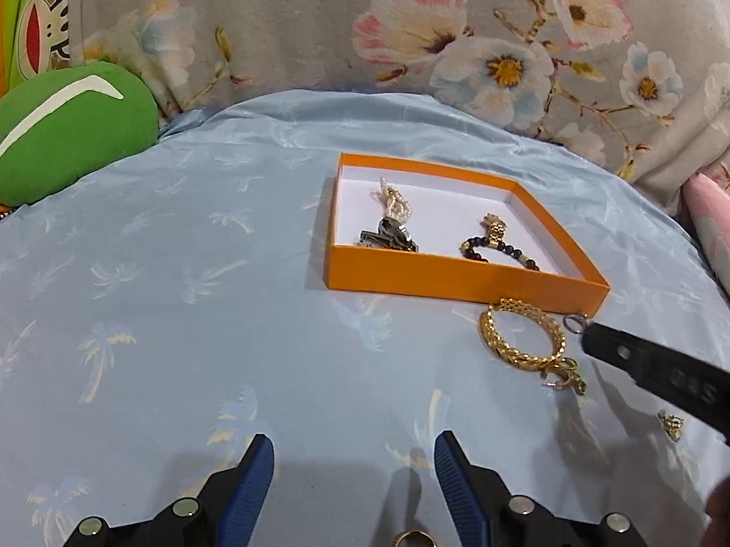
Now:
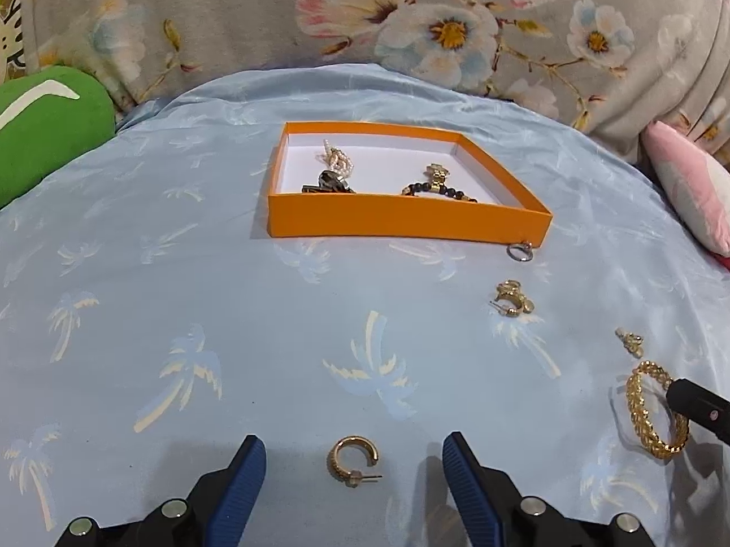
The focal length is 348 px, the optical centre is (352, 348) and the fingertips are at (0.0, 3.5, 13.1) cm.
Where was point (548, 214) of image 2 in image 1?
[606, 285]
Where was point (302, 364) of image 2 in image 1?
[363, 447]
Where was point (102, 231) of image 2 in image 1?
[141, 253]
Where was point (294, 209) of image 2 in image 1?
[357, 263]
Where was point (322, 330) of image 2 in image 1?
[385, 408]
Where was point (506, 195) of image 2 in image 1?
[563, 257]
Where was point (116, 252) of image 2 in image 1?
[156, 282]
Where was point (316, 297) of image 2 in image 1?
[375, 366]
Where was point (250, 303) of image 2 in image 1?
[307, 367]
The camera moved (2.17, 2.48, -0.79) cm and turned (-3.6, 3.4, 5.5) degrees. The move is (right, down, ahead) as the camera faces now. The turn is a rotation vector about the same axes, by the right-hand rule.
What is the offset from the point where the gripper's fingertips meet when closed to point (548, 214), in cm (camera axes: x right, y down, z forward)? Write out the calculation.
Match in image 1: (606, 285)
Lens distortion: too large to triangulate
Estimated depth ≈ 21.8 cm
Right of the camera ≈ 14.8 cm
Down from the camera ≈ -10.1 cm
From the fingertips = (right, down, depth) - fingertips = (14.8, -10.1, 21.8) - (0.0, 3.5, 13.1) = (14.8, -13.6, 8.7) cm
Would the fingertips close on that exact spot? no
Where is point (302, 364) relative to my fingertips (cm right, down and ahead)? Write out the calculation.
Match in image 1: (363, 447)
Lens distortion: small
With the camera's turn undone = (363, 447) rotated by (3.6, -3.4, -5.5) degrees = (351, 423)
Disparity in y = 423 - 364 = 59 px
Pixels from centre = 423 - 348 = 75 px
Depth = (focal length · move down - pixels from centre · move ahead) / disparity = (348 · 2.48 - 75 · (-0.79)) / 59 = (863.04 - (-59.25)) / 59 = 922.29 / 59 = 15.6 cm
Right of the camera = (x - centre x) · depth / focal length = (302 - 352) · 15.6 / 348 = -2.2 cm
Down from the camera = (y - centre y) · depth / focal length = (364 - 348) · 15.6 / 348 = 0.7 cm
From the fingertips = (right, down, depth) - fingertips = (-2.2, 0.7, 15.6) - (0.0, 3.5, 13.1) = (-2.2, -2.8, 2.5) cm
Would the fingertips close on that exact spot? no
